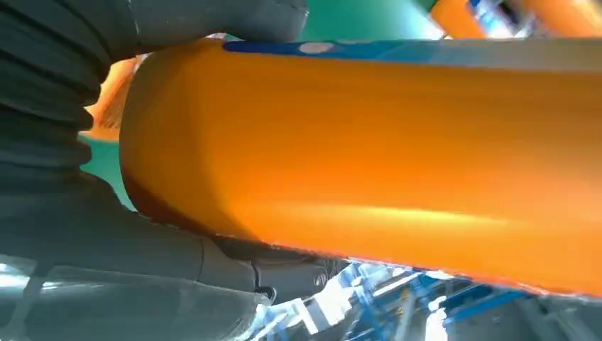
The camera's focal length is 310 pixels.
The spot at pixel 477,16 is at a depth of 44cm.
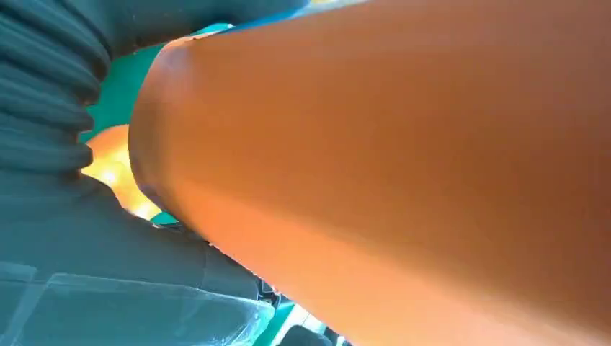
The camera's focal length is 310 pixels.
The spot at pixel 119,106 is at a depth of 26cm.
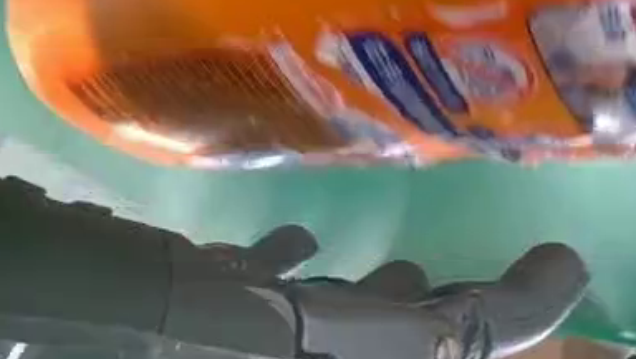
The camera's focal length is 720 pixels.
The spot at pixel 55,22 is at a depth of 15cm.
